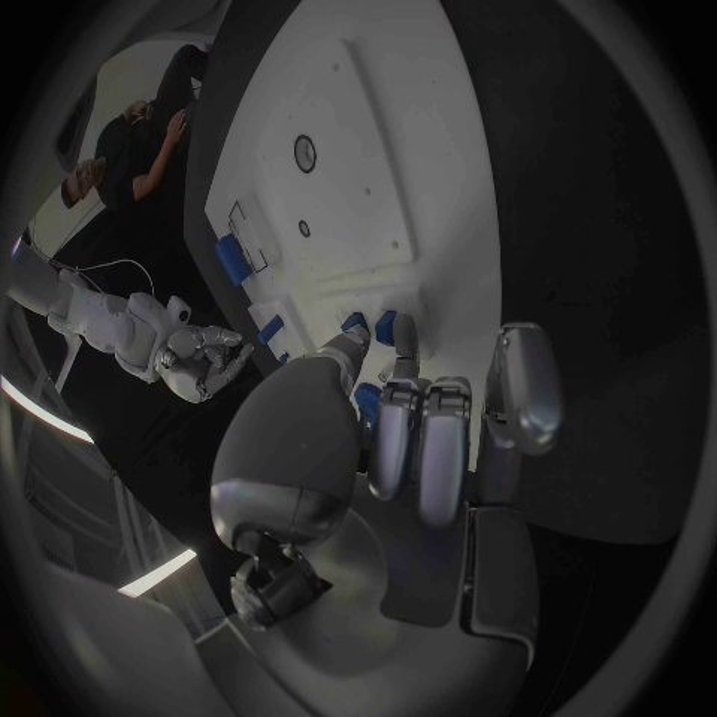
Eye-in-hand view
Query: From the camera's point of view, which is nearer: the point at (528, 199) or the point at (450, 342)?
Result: point at (528, 199)
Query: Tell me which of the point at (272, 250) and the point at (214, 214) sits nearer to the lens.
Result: point at (272, 250)
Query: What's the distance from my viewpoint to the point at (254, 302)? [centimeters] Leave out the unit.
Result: 32.8
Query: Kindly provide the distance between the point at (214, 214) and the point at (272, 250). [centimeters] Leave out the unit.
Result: 17.5
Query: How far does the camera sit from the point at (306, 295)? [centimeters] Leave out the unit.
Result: 21.8
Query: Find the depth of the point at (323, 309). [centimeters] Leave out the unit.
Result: 20.1
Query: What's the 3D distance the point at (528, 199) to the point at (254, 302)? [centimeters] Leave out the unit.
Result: 37.6
